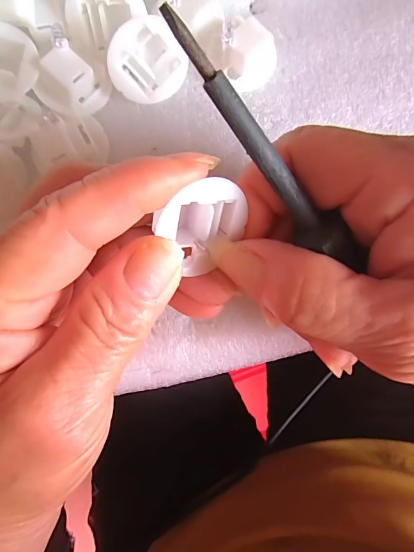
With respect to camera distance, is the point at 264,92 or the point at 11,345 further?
the point at 264,92

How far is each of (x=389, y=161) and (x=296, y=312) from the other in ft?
0.15

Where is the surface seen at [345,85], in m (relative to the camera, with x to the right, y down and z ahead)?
(0.062, -0.086, 0.170)

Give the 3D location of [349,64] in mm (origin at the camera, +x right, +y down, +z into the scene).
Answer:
(64, -95, 171)

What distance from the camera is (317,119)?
169mm

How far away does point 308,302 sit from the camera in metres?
0.10

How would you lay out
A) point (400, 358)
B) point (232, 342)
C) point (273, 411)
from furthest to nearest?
point (273, 411)
point (232, 342)
point (400, 358)

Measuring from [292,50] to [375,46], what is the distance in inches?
1.49

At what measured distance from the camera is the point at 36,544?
0.13 meters

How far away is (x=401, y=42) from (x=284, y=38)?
5.3 centimetres

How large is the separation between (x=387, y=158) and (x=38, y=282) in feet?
0.31

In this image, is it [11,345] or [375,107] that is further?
[375,107]

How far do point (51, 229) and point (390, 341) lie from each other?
9.1cm

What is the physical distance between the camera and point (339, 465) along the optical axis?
28.7cm

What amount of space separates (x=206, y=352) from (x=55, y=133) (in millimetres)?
111

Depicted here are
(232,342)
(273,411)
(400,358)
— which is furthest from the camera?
(273,411)

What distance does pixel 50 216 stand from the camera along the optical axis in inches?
3.70

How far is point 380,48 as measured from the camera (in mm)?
171

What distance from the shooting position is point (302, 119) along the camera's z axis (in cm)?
16.9

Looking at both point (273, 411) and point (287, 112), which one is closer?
point (287, 112)

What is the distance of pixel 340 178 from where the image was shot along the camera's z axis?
0.10 m

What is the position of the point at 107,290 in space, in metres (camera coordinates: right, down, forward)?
(-0.028, 0.004, 0.106)

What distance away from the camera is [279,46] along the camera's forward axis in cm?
17.1
